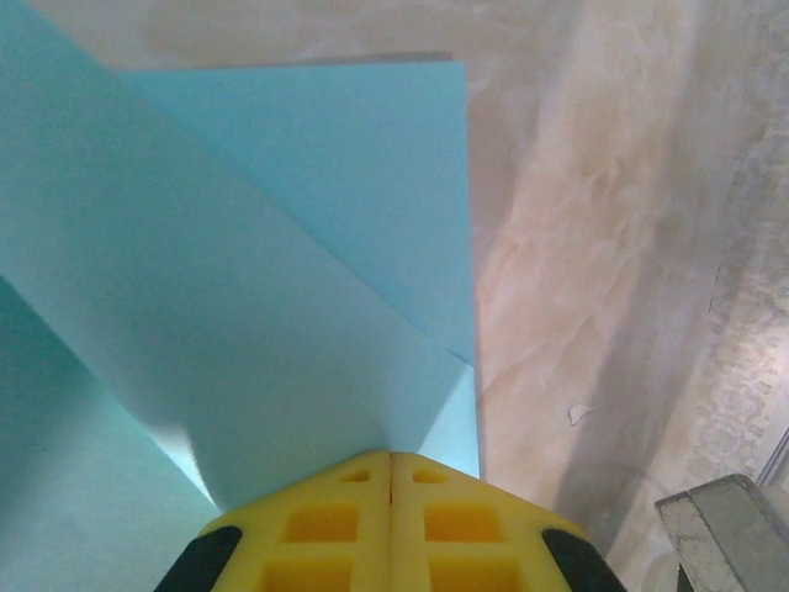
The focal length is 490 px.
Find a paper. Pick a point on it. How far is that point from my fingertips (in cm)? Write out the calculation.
Where the fingertips would meet: at (390, 477), depth ≈ 9.4 cm
Paper: at (248, 345), depth ≈ 6.9 cm
Ahead = object depth − fingertip depth = 6.9 − 9.4 = -2.5 cm
Right of the fingertips ≈ -2.0 cm
Down from the fingertips ≈ -2.8 cm
Distance = √(ahead² + right² + down²) = √((-2.5)² + (-2.0)² + (-2.8)²) = 4.3 cm
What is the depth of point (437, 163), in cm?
8.6
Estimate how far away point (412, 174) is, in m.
0.083
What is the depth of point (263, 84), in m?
0.063
